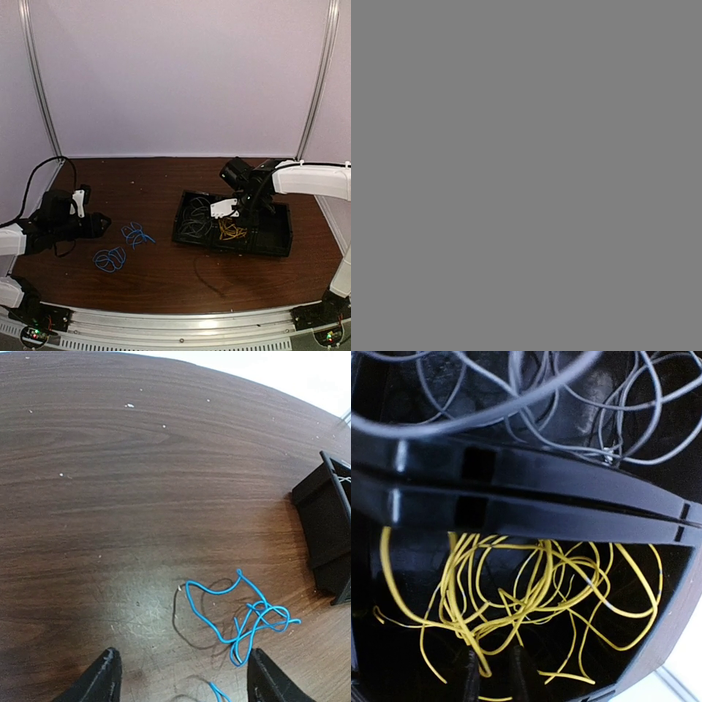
(1) How far is the black tray near (x=534, y=514) from where the fingertips are, in centimetres? Return JSON.
Solution: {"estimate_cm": 6.8}
